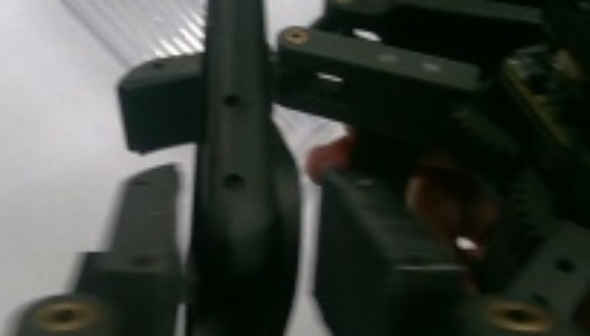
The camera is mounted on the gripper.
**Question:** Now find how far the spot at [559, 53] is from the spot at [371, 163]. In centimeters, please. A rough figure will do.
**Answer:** Approximately 5 centimeters.

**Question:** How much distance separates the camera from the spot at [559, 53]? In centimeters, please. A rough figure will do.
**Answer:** Approximately 16 centimeters.

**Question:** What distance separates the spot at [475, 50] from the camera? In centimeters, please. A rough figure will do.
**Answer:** Approximately 18 centimeters.

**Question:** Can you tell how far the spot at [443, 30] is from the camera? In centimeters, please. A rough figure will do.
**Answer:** Approximately 18 centimeters.

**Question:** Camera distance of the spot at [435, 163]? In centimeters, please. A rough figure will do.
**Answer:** Approximately 18 centimeters.

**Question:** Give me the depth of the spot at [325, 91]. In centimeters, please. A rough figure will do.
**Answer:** Approximately 16 centimeters.

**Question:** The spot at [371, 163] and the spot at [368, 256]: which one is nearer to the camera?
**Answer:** The spot at [368, 256].

